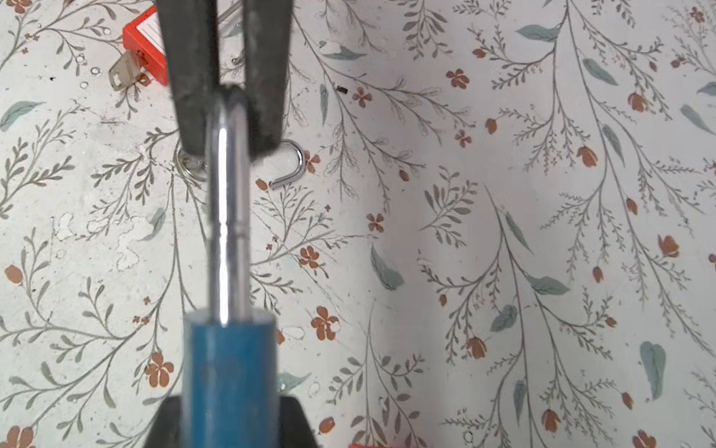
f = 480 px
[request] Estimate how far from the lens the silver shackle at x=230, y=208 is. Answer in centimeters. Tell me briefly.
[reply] 7 centimeters.
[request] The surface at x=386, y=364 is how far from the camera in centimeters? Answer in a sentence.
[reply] The surface at x=386, y=364 sits about 30 centimeters away.
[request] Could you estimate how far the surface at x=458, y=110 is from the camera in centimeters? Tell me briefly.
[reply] Approximately 37 centimeters.
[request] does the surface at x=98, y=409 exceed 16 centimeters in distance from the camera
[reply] Yep.
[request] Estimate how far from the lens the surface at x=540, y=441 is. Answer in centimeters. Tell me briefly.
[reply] Somewhere near 33 centimeters.
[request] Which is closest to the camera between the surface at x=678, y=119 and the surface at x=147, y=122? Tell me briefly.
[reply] Looks like the surface at x=147, y=122.
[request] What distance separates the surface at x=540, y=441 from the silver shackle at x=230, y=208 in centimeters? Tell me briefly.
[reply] Straight line: 30 centimeters.
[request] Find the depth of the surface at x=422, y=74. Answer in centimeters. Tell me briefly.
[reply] Roughly 37 centimeters.
